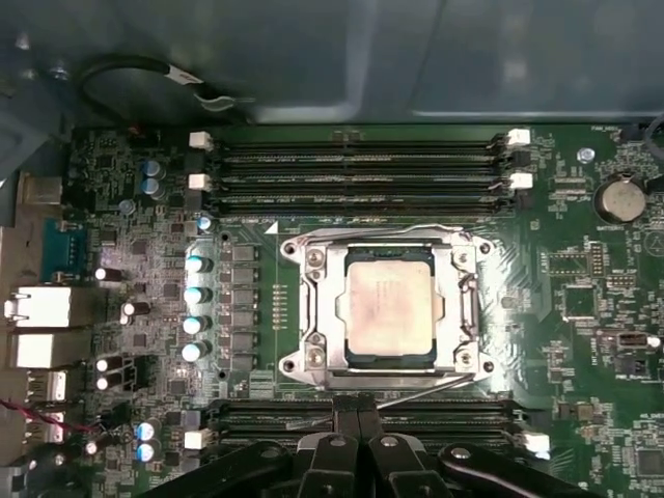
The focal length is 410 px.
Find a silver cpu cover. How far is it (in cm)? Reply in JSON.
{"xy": [390, 306], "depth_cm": 18.9}
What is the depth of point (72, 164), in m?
0.202
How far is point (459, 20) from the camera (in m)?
0.130
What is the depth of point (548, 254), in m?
0.198
